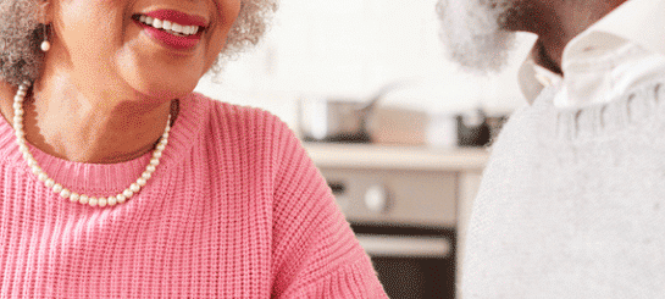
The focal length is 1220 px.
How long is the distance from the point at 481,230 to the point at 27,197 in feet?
1.81

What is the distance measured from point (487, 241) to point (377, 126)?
263 cm

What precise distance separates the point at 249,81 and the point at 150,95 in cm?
233

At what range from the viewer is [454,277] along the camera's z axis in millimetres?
2870

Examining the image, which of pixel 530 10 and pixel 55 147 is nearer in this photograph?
pixel 530 10

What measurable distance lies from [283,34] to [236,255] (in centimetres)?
233

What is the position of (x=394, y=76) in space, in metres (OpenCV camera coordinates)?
(0.18, -0.21, 3.51)

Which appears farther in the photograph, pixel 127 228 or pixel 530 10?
pixel 127 228

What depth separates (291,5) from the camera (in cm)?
356

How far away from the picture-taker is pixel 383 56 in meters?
3.52

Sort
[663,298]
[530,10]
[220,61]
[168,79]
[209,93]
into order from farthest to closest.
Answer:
[209,93] → [220,61] → [168,79] → [530,10] → [663,298]

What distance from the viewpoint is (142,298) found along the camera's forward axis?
123 cm

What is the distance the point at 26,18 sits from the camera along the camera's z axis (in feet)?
4.45

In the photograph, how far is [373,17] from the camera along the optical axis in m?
3.52

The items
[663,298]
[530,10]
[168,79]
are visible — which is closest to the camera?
[663,298]

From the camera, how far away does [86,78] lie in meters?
1.29

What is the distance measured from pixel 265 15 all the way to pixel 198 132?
0.82ft

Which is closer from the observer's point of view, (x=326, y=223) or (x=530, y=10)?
(x=530, y=10)

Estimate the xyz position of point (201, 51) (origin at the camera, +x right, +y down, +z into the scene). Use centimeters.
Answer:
(-14, -10, 127)

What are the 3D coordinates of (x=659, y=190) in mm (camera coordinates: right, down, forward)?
(185, 23, 706)

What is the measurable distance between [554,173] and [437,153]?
6.84 ft

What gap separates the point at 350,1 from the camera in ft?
11.6

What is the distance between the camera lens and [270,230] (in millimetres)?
1297
